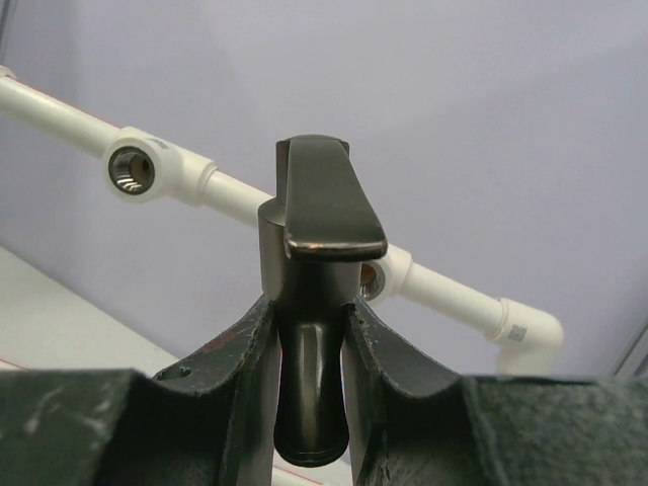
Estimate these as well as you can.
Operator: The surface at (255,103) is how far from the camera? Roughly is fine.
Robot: 25 inches
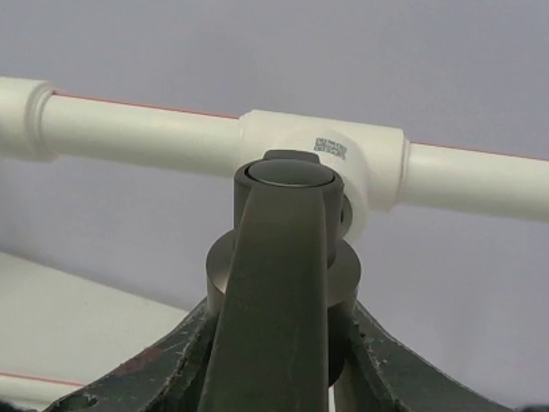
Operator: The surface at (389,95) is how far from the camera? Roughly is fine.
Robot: 21 inches
